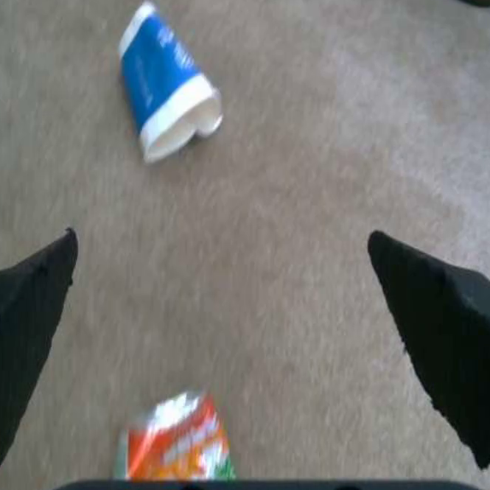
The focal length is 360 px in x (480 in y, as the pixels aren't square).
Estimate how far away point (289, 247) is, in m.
0.389
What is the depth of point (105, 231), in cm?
35.4
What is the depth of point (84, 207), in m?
0.359
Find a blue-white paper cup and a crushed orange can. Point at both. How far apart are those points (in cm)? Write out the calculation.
Blue-white paper cup: pixel (166, 91), depth ≈ 37.4 cm
Crushed orange can: pixel (177, 442), depth ≈ 25.7 cm
Offset in the image plane ≈ 22.8 cm
Depth offset = 37.4 − 25.7 = 11.7 cm
Straight-line distance = √(offset in the image plane² + depth offset²) = √(22.8² + 11.7²) = 25.6 cm
